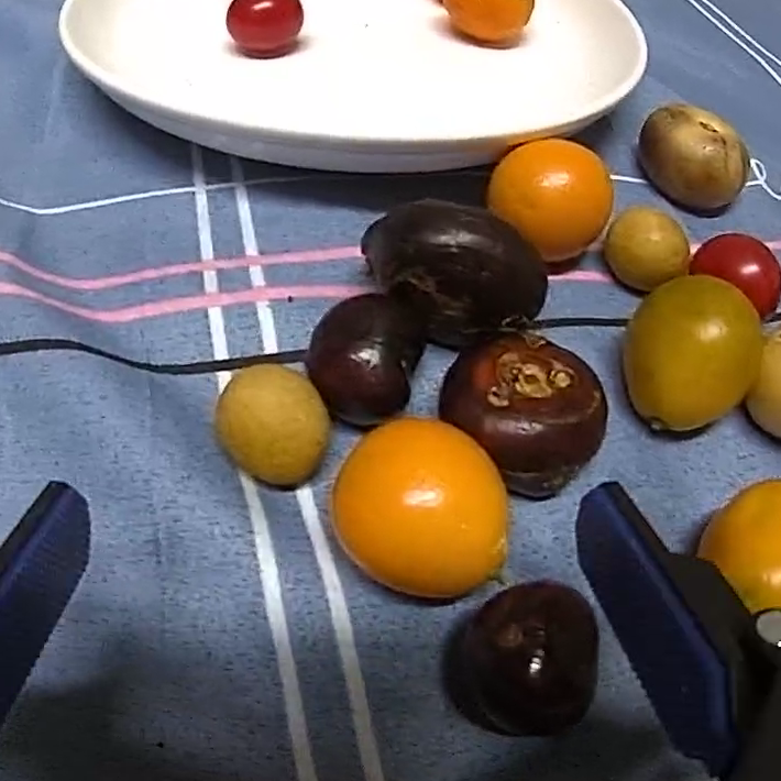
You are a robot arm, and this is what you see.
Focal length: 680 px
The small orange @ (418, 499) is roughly 3.5 cm across.
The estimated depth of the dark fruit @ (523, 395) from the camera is 15.2 cm.
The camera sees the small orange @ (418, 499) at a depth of 12.3 cm.
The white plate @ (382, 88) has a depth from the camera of 26.4 cm.
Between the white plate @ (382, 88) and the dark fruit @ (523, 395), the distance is 15.8 cm.
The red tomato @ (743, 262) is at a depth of 17.9 cm.
